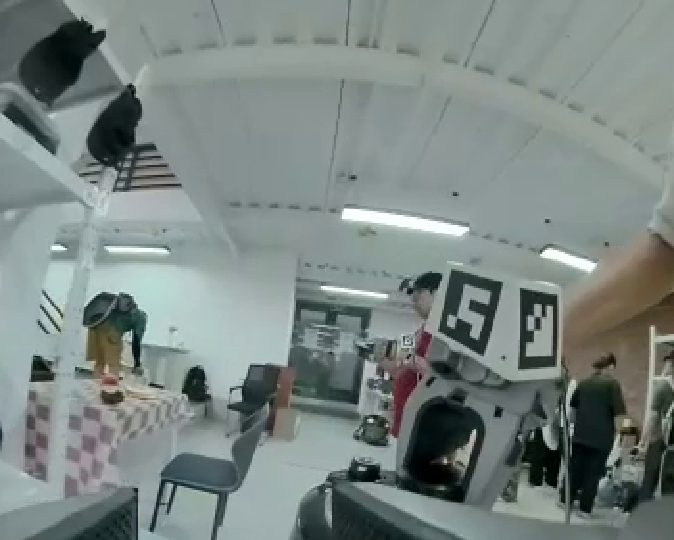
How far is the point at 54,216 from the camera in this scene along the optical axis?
0.823 metres

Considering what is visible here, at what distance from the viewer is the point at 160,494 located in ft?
3.045

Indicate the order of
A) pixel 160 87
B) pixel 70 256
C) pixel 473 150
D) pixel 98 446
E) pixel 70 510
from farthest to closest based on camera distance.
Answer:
pixel 70 256 → pixel 473 150 → pixel 160 87 → pixel 98 446 → pixel 70 510

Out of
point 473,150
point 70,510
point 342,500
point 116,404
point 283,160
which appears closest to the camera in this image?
point 70,510

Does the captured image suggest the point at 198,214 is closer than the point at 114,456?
No

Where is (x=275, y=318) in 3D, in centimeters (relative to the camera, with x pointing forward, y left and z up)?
(431.8, 90.7, -71.0)

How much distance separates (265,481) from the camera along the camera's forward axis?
2012 mm

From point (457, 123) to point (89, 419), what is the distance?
2.908m

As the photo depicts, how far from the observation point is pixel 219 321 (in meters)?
4.057

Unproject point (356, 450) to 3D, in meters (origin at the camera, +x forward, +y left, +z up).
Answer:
(3.535, -0.391, -2.377)

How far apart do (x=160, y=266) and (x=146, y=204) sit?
1114mm

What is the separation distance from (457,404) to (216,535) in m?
1.463

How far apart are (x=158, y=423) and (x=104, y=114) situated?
1337 mm

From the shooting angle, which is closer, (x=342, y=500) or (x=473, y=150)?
(x=342, y=500)

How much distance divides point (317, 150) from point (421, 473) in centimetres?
274.8

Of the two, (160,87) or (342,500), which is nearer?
(342,500)

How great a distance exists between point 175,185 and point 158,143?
1743mm

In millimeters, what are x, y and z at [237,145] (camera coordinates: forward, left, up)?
(2582, 841, 1185)

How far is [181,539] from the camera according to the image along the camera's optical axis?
0.948 m

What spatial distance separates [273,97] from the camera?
82.59 inches

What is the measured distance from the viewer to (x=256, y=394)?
11.296 ft

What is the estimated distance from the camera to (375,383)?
5.019 meters

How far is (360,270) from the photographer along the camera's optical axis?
5321 mm
